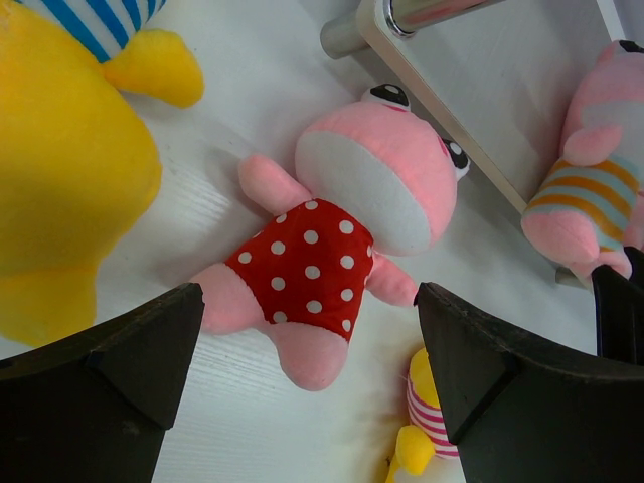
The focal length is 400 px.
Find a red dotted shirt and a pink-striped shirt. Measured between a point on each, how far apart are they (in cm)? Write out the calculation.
Red dotted shirt: at (305, 267), depth ≈ 21.5 cm
Pink-striped shirt: at (426, 417), depth ≈ 33.6 cm
Offset across the image ≈ 16.6 cm
Depth offset = 33.6 - 21.5 = 12.1 cm
Total distance = √(offset across the image² + depth offset²) = √(16.6² + 12.1²) = 20.5 cm
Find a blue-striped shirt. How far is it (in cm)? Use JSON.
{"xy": [104, 25], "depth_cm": 13.8}
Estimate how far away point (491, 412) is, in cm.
8.7
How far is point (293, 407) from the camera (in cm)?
30.7
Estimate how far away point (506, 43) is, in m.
0.282
